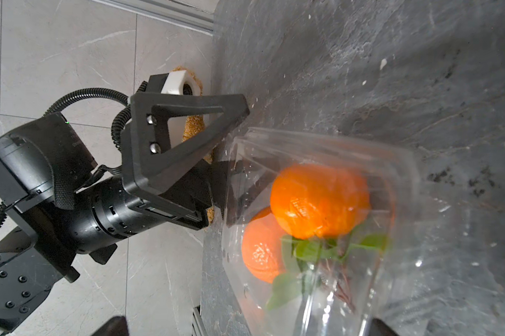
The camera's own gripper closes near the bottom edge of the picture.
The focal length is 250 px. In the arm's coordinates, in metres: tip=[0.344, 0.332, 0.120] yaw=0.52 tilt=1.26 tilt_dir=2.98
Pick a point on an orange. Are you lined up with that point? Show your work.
Orange: at (321, 205)
Spot straight below the gripper: (425, 304)
Error right in the image ≈ -0.024 m
Error up in the image ≈ 0.051 m
Image right, in the arm's axes = (cos(yaw), sin(yaw)) = (cos(0.52), sin(0.52)) = (0.868, 0.497)
Image up, in the arm's axes = (-sin(yaw), cos(yaw)) = (-0.497, 0.868)
Move = error right × image right + error up × image up = -0.024 × (0.868, 0.497) + 0.051 × (-0.497, 0.868) = (-0.046, 0.032) m
Goal = tip + move = (0.344, 0.332) + (-0.046, 0.032) = (0.298, 0.364) m
Length of the move = √((-0.046)² + 0.032²) = 0.056 m
Lined up (within 0.02 m)? 0.056 ≥ 0.02, so no
